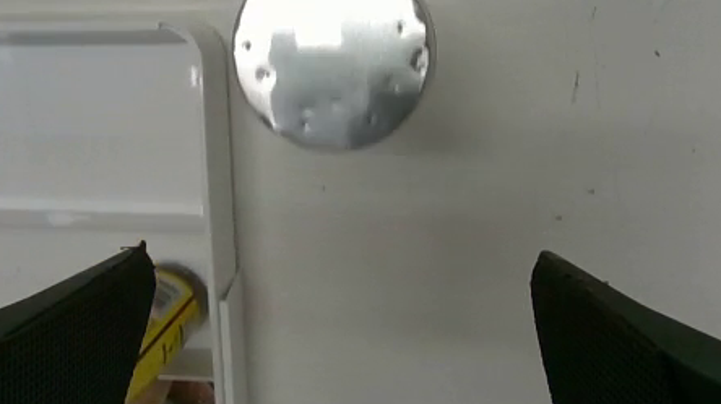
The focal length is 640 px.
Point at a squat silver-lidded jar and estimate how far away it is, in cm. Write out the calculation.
Position in the image: (332, 34)
Opposite edges: (244, 5), (421, 94)
Span in pixels = √((421 - 244)² + (94 - 5)²) = 198 px
Physical span ≈ 5.6 cm
Depth = focal length × physical span / span in pixels = 640 × 5.6 / 198 = 18.1 cm
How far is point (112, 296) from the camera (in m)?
0.126
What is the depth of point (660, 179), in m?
0.332
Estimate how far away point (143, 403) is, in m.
0.327
